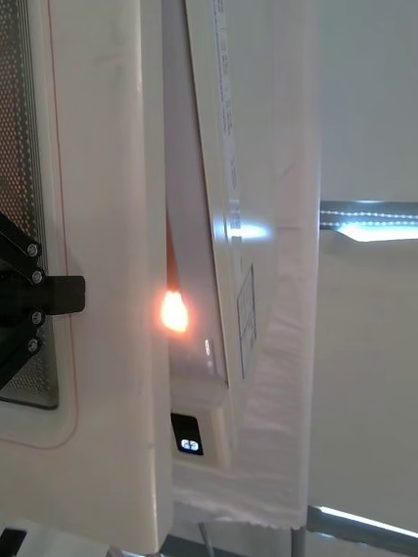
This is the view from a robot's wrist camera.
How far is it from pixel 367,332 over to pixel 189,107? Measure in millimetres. 878 millimeters
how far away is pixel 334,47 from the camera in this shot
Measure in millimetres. 621 millimeters
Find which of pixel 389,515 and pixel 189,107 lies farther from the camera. Pixel 389,515
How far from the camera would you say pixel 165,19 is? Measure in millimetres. 177 millimeters
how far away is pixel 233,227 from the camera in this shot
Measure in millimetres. 289 millimeters
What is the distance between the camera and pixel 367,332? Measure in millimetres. 947 millimeters
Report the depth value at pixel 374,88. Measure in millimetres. 641 millimeters
